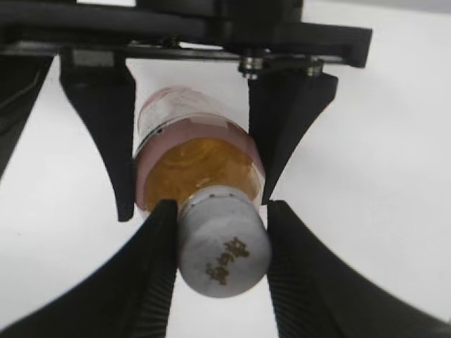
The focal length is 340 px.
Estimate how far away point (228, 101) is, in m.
0.321
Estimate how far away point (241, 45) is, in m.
0.117
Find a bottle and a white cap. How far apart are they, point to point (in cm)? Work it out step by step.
Bottle: at (198, 160), depth ≈ 13.9 cm
White cap: at (224, 246), depth ≈ 10.1 cm
Offset in the image plane ≈ 2.7 cm
Depth offset = 13.9 − 10.1 = 3.8 cm
Straight-line distance = √(offset in the image plane² + depth offset²) = √(2.7² + 3.8²) = 4.7 cm
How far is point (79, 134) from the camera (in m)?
0.302
